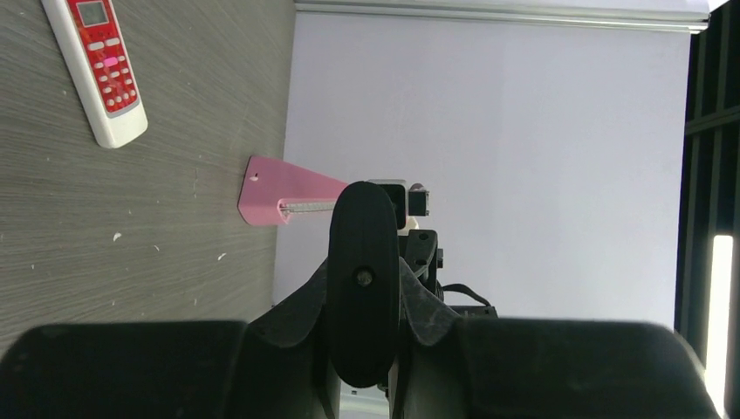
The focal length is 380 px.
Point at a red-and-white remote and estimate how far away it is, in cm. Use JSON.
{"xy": [83, 21], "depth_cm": 27.5}
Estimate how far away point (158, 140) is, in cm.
40.1
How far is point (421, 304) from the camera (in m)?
0.089
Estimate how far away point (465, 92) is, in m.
0.876
